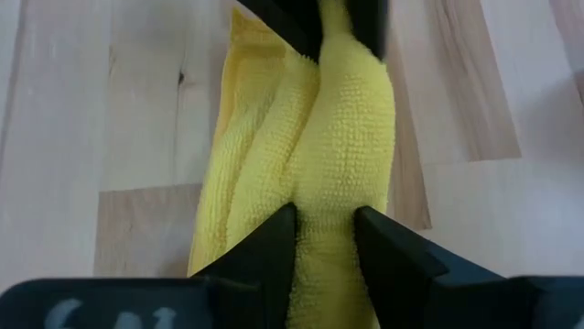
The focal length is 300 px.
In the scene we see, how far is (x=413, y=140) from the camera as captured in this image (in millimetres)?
135

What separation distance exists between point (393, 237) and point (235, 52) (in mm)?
102

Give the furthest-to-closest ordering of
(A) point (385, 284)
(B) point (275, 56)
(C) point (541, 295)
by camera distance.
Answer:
(B) point (275, 56) → (A) point (385, 284) → (C) point (541, 295)

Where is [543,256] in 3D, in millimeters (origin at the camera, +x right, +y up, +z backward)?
(108, -39, -125)

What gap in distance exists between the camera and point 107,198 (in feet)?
0.43

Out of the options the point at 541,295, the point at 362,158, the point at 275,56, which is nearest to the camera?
the point at 541,295

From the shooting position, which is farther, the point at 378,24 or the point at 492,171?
the point at 492,171

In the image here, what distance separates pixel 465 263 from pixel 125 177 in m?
0.13

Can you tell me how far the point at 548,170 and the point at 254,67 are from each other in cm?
14.0

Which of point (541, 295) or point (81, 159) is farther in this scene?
point (81, 159)

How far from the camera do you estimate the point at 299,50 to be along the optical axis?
115 mm

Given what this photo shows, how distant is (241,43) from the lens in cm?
13.2

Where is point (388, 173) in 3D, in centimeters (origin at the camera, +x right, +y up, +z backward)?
(3.5, -0.3, -10.6)

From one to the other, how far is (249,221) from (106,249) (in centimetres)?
7.2

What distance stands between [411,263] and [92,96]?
15.2 cm

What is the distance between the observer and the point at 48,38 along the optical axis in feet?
0.47

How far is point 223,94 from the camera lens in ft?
0.42

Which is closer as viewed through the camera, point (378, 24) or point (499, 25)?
point (378, 24)

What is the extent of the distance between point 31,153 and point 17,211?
26 millimetres

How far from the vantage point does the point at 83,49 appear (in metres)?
0.14

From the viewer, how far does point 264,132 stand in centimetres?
11.0

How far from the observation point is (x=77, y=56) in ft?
0.47

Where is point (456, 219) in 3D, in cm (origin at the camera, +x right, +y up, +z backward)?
(7.2, -2.4, -12.9)
